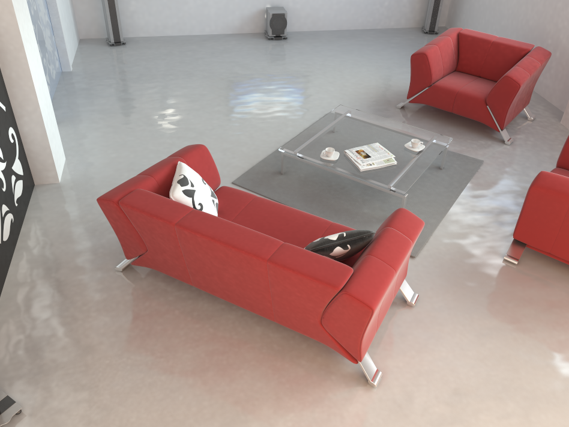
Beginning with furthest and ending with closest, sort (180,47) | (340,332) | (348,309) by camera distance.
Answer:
(180,47) → (340,332) → (348,309)

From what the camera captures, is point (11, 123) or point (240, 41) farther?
point (240, 41)

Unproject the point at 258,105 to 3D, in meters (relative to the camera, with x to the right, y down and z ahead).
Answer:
(-0.29, -1.19, 5.87)

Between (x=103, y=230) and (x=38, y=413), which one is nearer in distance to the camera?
(x=38, y=413)

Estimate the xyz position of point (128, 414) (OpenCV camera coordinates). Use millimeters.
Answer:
(-825, 1065, 2831)

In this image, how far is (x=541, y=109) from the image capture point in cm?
602

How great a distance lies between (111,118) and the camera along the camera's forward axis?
5.53 m

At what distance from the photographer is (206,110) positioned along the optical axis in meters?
5.74

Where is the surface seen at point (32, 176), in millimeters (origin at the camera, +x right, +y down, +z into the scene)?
(-2111, -306, 4457)

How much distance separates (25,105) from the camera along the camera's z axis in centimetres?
410

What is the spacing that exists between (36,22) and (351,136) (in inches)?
136

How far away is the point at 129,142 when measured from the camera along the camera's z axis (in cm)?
514

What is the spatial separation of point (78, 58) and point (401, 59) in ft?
13.9

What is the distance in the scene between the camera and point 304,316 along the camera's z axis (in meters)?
2.93

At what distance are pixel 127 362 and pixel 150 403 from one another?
12.7 inches

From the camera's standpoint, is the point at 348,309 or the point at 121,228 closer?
the point at 348,309

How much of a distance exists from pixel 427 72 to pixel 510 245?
2321mm

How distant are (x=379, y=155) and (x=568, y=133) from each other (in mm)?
2494

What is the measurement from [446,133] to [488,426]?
334cm

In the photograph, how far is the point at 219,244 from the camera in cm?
286

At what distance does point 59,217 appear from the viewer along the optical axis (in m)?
4.16

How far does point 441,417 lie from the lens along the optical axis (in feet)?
9.42

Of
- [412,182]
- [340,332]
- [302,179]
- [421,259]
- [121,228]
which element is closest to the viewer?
[340,332]
